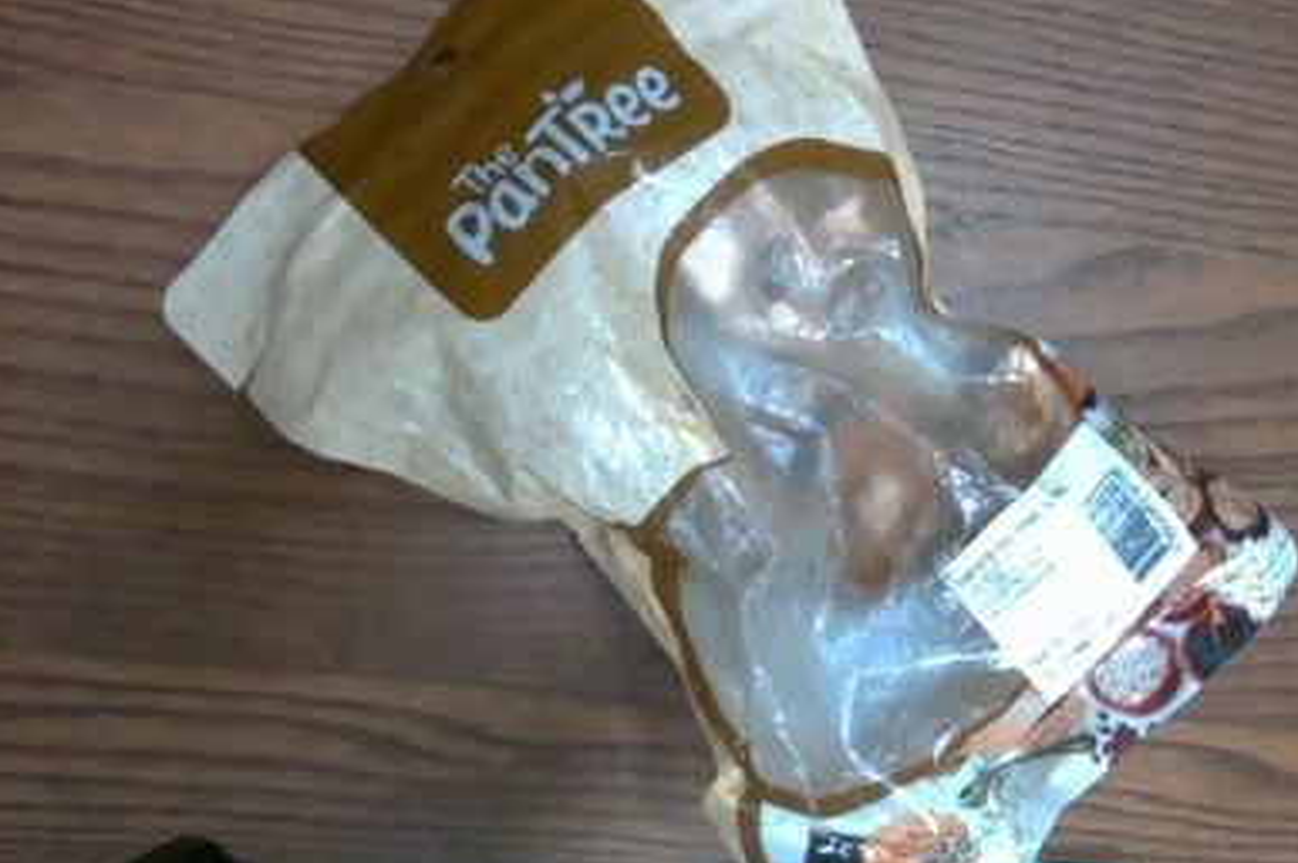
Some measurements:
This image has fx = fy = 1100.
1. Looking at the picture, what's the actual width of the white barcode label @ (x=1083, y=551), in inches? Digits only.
1.8
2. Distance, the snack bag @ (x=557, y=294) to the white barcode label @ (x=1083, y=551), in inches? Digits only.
4.7
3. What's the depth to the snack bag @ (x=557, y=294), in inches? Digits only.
7.8
